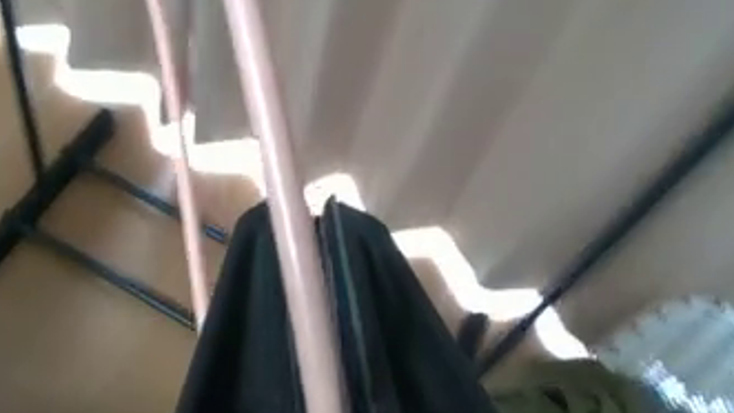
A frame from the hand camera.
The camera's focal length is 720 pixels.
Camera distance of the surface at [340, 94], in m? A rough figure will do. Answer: 1.03
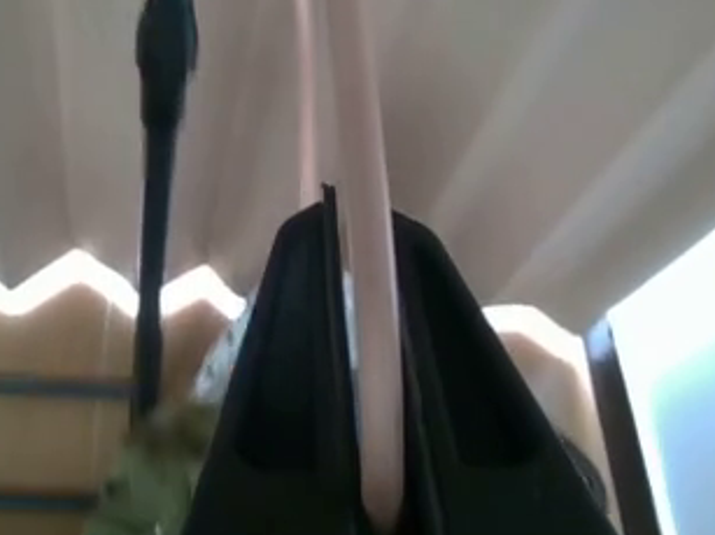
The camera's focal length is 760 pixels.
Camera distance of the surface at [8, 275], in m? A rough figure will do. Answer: 1.02
